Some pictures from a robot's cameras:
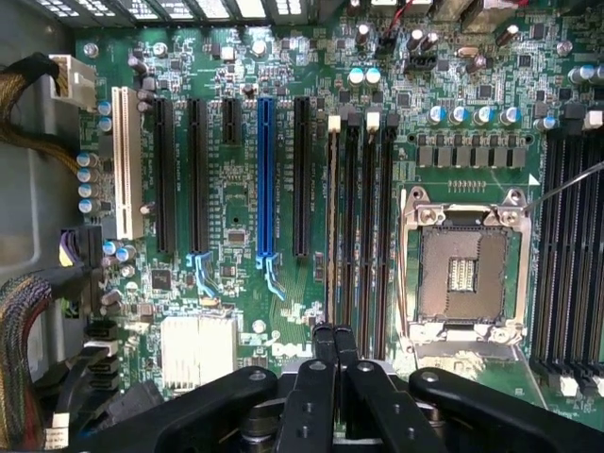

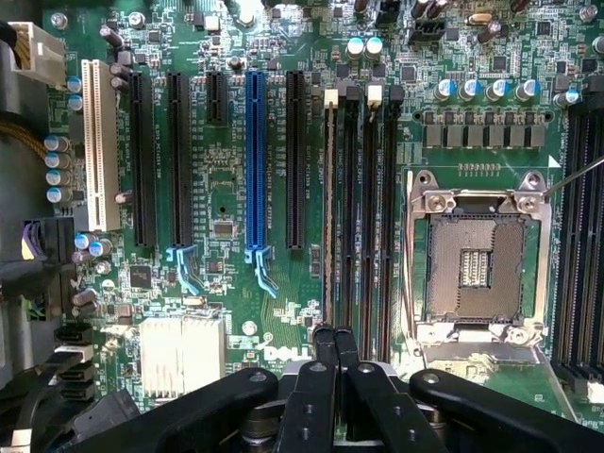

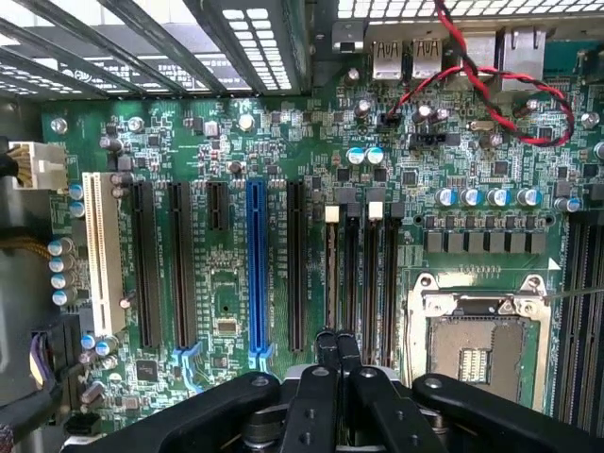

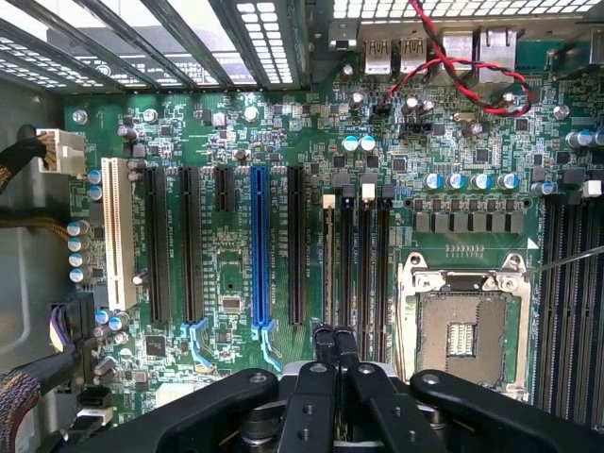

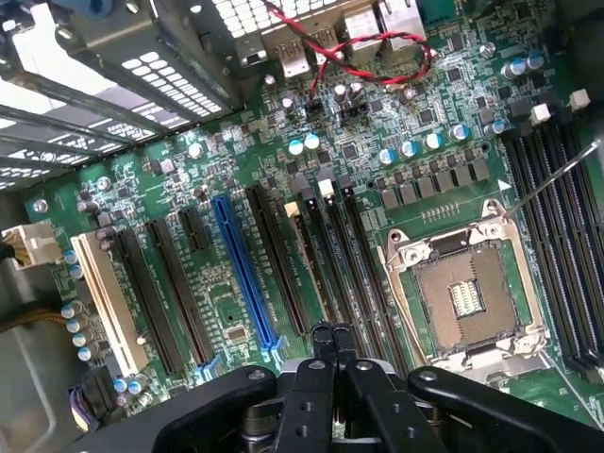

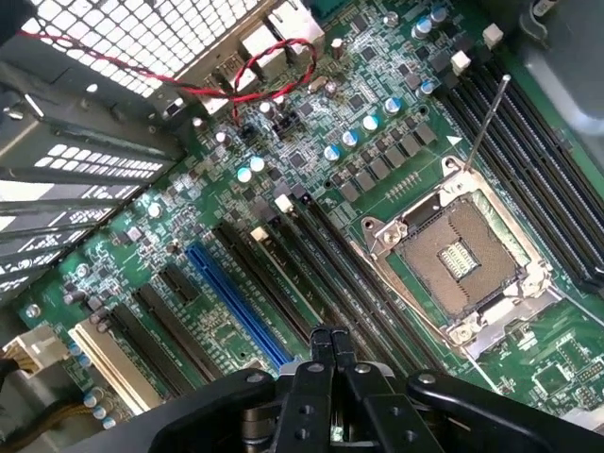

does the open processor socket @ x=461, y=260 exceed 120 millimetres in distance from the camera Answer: Yes
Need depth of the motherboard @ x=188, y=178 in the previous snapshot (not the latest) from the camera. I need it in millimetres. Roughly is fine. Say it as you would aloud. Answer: Two hundred fourteen millimetres
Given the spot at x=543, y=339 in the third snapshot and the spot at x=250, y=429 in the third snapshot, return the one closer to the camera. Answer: The spot at x=250, y=429 in the third snapshot
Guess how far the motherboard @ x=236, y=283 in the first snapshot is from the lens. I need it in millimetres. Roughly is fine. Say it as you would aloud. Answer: Two hundred twenty-seven millimetres
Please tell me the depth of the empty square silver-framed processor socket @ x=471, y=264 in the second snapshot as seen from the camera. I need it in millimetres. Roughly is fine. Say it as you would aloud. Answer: One hundred ninety-five millimetres
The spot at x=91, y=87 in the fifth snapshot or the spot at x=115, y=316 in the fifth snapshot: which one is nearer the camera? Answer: The spot at x=91, y=87 in the fifth snapshot
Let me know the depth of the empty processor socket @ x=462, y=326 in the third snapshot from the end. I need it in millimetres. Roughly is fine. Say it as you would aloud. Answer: Two hundred thirteen millimetres
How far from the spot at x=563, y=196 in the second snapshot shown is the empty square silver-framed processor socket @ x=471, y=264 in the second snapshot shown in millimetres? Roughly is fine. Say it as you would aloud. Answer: Fifty-nine millimetres
